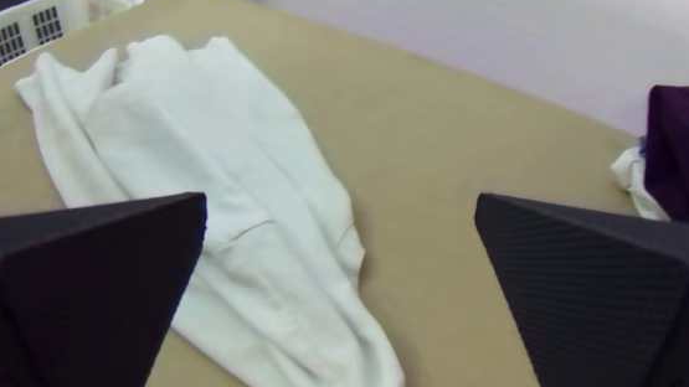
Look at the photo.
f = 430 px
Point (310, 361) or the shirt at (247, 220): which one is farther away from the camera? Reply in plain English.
The shirt at (247, 220), it's more distant.
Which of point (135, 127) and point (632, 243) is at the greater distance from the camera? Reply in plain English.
I think point (135, 127).
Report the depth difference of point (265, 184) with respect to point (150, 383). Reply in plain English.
By about 10.8 cm.
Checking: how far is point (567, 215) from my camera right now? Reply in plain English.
Roughly 7.3 cm.
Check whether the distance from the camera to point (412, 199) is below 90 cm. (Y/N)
Y
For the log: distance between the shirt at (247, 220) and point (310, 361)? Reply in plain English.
About 11.3 cm.
